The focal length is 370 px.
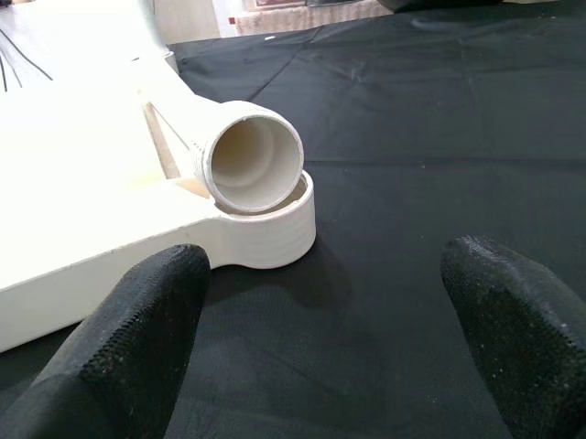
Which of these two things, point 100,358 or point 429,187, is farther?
point 429,187

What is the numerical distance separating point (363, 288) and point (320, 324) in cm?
3.1

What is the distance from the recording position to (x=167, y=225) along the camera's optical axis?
18.8 cm

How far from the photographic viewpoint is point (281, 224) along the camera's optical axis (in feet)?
0.64

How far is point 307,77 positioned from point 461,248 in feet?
1.54

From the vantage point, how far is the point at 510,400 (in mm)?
73

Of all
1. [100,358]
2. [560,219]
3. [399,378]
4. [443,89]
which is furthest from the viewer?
[443,89]

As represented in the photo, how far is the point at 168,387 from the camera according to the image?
7.5 centimetres

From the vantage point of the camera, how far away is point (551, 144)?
10.81 inches

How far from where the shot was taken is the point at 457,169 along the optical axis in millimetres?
269

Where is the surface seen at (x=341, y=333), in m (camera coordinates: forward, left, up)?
(0.176, -0.023, -0.055)

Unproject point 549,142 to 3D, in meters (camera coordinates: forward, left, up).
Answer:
(0.279, -0.192, 0.055)

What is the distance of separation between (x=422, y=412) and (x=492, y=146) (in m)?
0.22

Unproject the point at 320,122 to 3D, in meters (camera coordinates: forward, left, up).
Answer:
(0.381, -0.030, 0.095)

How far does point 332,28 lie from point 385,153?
53.2 centimetres

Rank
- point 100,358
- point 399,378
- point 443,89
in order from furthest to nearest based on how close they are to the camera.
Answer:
1. point 443,89
2. point 399,378
3. point 100,358

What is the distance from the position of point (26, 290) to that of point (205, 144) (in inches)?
4.23

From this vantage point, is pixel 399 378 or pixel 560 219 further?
pixel 560 219

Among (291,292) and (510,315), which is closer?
(510,315)

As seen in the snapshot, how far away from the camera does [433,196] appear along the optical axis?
248 millimetres

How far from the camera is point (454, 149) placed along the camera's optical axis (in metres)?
0.29

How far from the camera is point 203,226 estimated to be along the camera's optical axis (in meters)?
0.19

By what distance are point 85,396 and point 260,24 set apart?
1.26m
